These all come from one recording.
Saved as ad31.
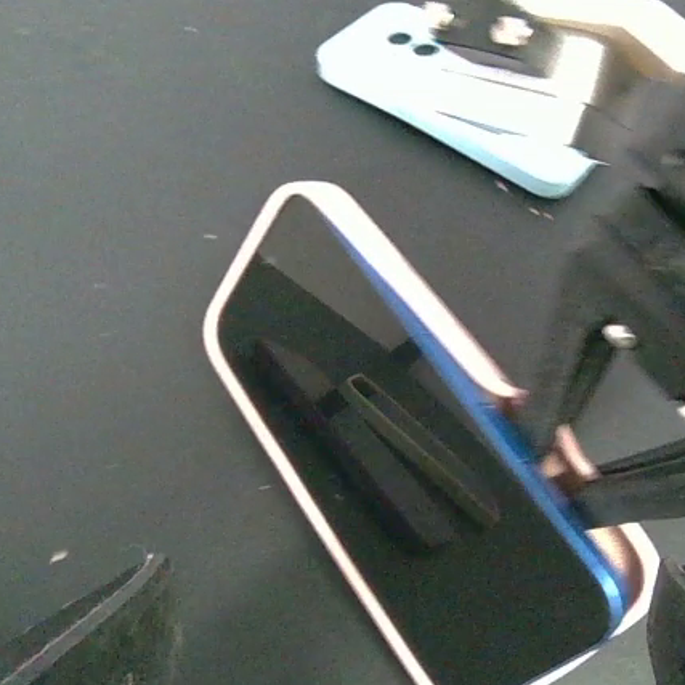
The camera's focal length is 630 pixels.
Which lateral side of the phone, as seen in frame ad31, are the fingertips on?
left
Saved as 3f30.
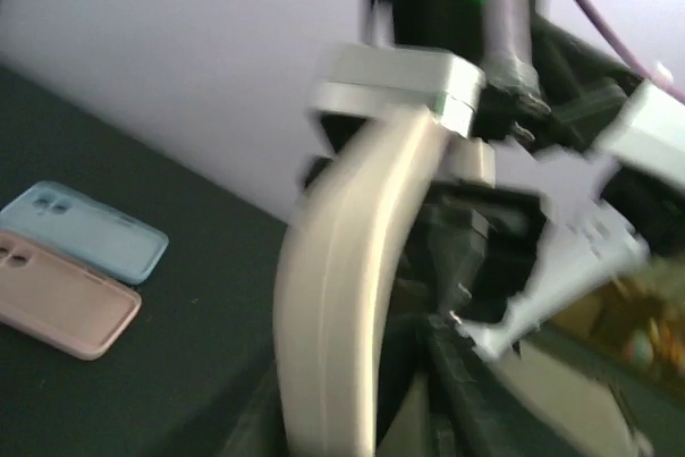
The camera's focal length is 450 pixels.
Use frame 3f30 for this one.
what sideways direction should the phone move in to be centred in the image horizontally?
right
